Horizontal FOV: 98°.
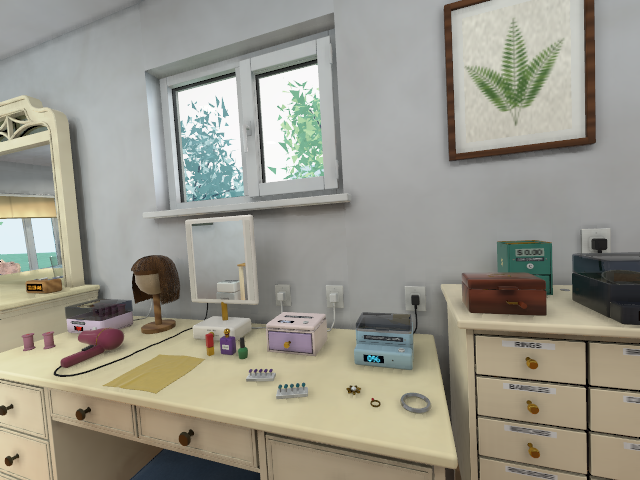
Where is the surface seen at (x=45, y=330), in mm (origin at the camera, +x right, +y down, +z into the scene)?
(-1338, 441, 1352)

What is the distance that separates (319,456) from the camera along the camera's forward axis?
1.998 feet

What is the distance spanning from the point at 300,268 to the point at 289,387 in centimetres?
54.0

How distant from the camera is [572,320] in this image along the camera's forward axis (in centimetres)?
60.3

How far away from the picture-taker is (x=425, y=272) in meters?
1.052

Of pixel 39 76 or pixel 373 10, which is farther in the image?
pixel 39 76

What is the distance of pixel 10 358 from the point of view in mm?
1043

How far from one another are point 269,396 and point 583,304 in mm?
821

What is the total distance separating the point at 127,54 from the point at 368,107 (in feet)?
4.336

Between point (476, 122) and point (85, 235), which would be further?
point (85, 235)

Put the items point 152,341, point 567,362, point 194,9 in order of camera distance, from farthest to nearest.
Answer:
point 194,9, point 152,341, point 567,362

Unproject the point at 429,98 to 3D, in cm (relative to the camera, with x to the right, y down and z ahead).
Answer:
(39.9, -51.5, 101.0)

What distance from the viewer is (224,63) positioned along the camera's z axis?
1362 mm

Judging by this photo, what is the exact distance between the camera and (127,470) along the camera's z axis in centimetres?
114.0

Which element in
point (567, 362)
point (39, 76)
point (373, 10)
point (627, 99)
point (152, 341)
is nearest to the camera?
point (567, 362)

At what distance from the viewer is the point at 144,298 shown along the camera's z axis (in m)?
1.310

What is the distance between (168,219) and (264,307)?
0.684m

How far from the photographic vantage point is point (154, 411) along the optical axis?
754mm

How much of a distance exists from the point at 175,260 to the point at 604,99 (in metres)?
1.803

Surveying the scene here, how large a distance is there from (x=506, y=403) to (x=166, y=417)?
0.854 metres

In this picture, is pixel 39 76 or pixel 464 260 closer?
pixel 464 260

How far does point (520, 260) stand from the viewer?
81.5cm

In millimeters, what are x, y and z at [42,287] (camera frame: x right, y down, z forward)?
(-1374, 235, 1374)
